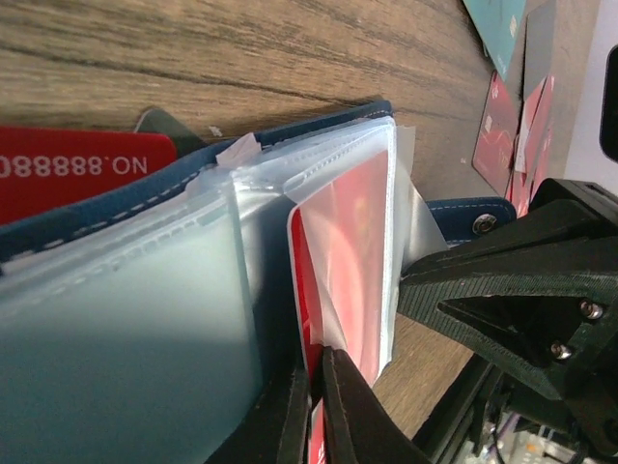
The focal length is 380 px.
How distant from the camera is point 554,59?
33.0 centimetres

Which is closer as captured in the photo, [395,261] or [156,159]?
[156,159]

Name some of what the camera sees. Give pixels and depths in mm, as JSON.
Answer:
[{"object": "numbered red card", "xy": [77, 169], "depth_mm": 54}]

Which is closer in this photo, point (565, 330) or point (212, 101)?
point (212, 101)

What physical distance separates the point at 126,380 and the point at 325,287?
4.5 centimetres

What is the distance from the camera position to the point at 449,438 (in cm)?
29.0

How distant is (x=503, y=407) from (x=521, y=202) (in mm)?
217

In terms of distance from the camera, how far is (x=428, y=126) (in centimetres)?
15.0

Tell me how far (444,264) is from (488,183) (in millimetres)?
126

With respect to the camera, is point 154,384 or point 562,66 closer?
point 154,384

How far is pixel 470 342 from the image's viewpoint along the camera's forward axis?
14.5 centimetres

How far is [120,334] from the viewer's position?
0.058 m

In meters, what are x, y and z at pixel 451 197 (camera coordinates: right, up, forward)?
(0.069, 0.019, 0.187)

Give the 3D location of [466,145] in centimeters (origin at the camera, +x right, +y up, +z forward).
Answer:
(7.8, 4.5, 19.1)

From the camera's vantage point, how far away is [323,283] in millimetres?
86

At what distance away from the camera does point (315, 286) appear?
0.083m

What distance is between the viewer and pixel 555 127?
0.408 meters

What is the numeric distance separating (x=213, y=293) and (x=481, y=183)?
0.198 m
